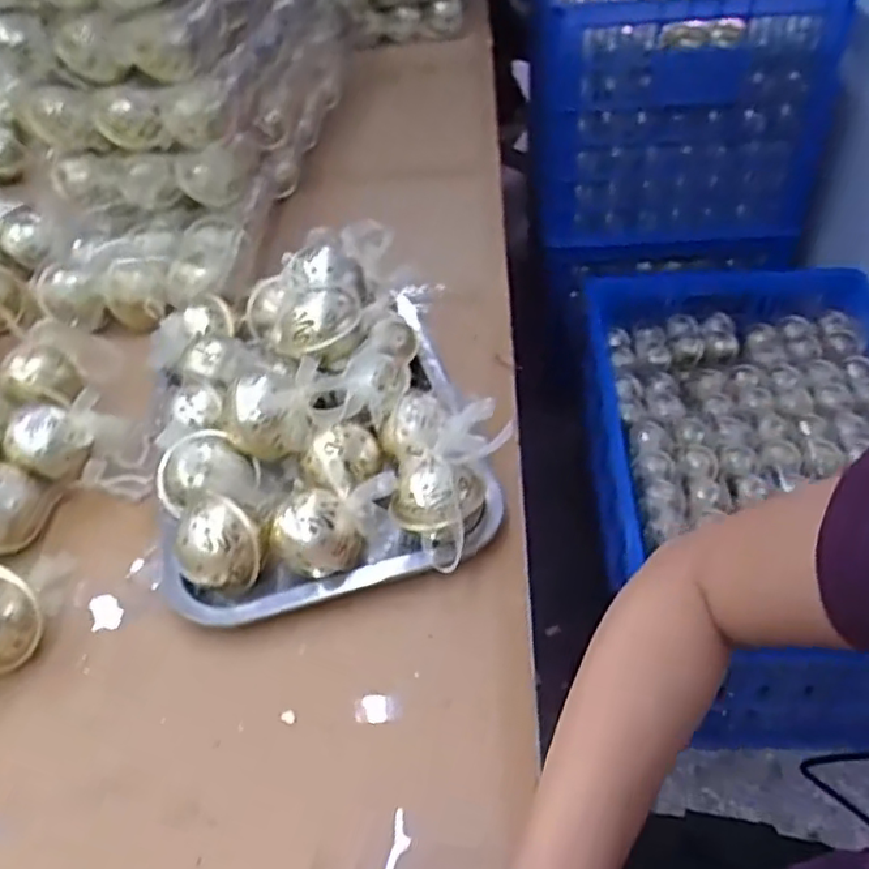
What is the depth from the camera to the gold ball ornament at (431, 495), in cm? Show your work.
Edge pixels: (390, 499), (484, 499)
Physical span parallel to the image plane: about 5.7 cm
Apparent span = 484 - 390 = 94 px
Focal length: about 790 px
Depth = focal length * physical span / apparent span = 790 * 5.7 / 94 = 47.9 cm
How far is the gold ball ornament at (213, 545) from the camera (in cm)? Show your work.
Edge pixels: (219, 496), (219, 593)
Physical span parallel to the image plane: about 5.7 cm
Apparent span = 593 - 496 = 97 px
Depth = focal length * physical span / apparent span = 790 * 5.7 / 97 = 46.4 cm
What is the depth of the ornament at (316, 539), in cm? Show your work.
Edge pixels: (268, 537), (364, 537)
Physical span parallel to the image plane: about 5.7 cm
Apparent span = 364 - 268 = 96 px
Depth = focal length * physical span / apparent span = 790 * 5.7 / 96 = 46.9 cm
